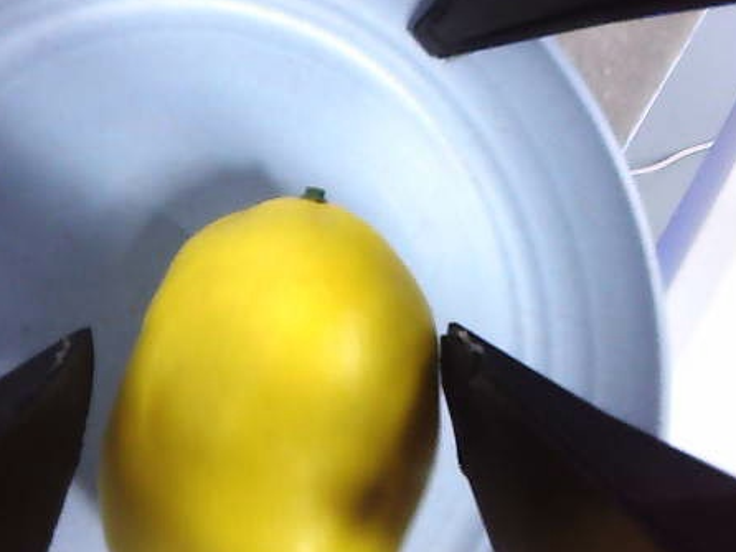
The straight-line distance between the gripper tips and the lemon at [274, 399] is 22 mm.
